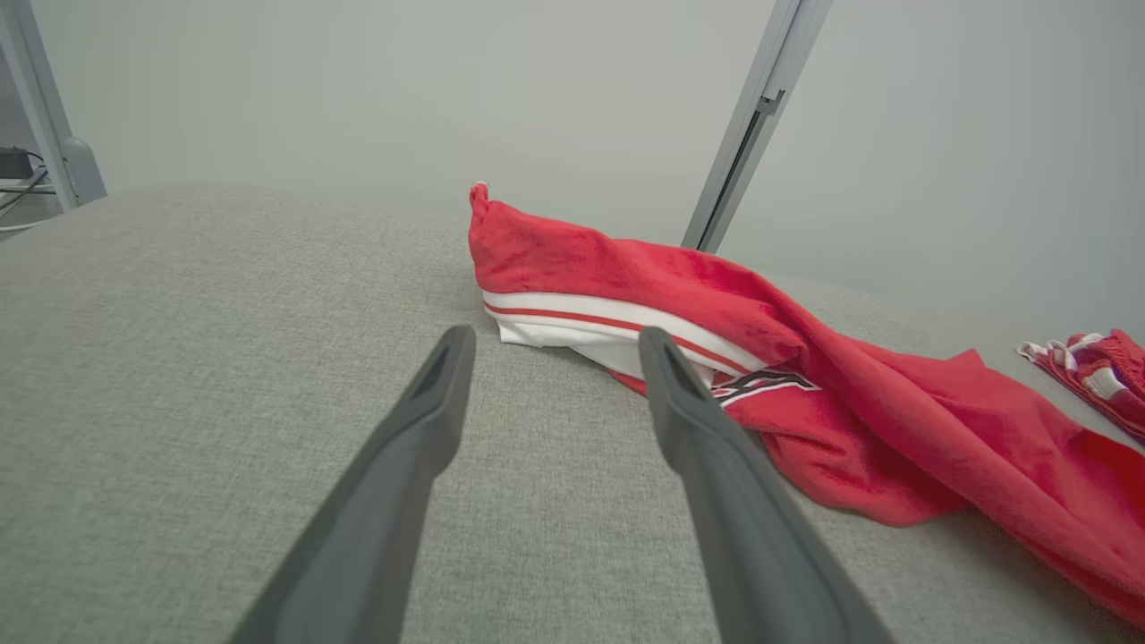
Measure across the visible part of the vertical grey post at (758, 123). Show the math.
True size ~ 6.5 cm
Opposite edges: (733, 112), (773, 130)
Apparent size = sqrt((773 - 733)**2 + (130 - 112)**2) = 44 px
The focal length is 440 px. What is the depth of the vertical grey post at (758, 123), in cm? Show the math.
Distance = focal length * true size / apparent size = 440 * 6.5 / 44 = 65.0 cm
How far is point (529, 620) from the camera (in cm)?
14.3
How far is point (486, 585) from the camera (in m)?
0.149
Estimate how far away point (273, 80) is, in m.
0.589
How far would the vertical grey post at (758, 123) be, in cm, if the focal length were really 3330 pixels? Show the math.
Distance = focal length * true size / apparent size = 3330 * 6.5 / 44 = 491.9 cm
